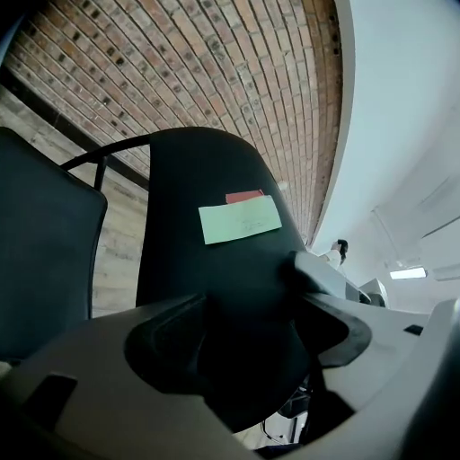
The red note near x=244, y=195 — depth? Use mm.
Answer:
Somewhere near 139 millimetres.
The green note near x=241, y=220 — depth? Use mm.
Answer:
Somewhere near 122 millimetres.
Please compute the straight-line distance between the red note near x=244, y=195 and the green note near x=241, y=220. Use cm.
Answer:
About 3.2 centimetres.
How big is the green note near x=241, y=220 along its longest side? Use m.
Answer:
My estimate is 0.072 metres.
